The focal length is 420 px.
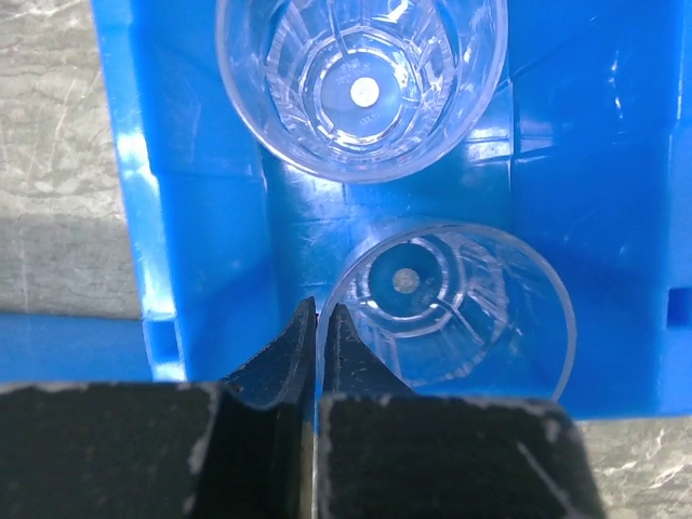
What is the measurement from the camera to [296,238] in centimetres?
22.4

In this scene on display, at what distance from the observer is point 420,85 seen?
0.201 metres

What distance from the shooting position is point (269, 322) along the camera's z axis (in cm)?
21.0

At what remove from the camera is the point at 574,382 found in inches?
6.27

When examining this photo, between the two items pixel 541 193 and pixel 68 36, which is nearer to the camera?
pixel 541 193

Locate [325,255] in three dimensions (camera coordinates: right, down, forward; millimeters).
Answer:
(-10, -3, 225)

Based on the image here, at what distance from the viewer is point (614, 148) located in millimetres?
126

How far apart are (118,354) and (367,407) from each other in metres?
0.219

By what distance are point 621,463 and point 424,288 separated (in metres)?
0.160

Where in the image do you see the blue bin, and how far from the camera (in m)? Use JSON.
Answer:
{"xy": [207, 216], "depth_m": 0.142}

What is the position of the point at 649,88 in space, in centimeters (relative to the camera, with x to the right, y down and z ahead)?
(8.0, -4.6, 11.0)

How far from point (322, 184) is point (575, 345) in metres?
0.135

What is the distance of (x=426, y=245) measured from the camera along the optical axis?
209mm

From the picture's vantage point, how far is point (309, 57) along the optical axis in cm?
19.2

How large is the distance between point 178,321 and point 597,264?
0.133 m

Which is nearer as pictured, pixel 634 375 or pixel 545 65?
pixel 634 375

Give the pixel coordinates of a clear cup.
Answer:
[454,314]

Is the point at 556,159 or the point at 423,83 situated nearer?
the point at 556,159

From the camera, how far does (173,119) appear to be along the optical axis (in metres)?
0.121
